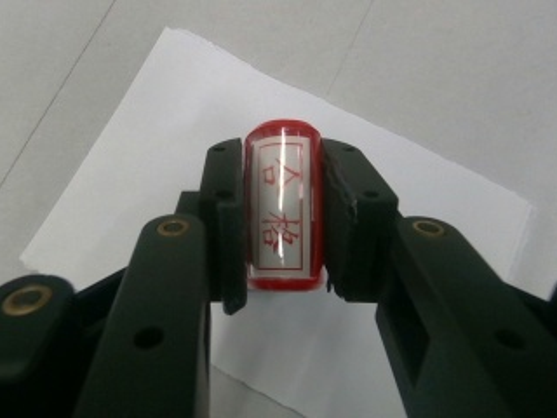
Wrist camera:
- the red stamp at (282, 209) depth: 10 cm.
- point (331, 82) farther than point (423, 359) by: 7 cm.
- distance from camera to point (368, 363): 13 cm.
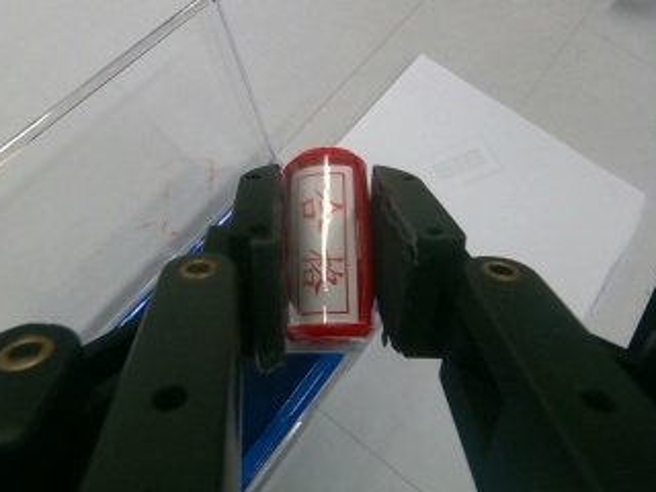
- the paper at (495, 175) depth: 25 cm.
- point (339, 400) farther than the red stamp at (329, 247) by: 9 cm.
- distance from camera to point (281, 93): 26 cm.
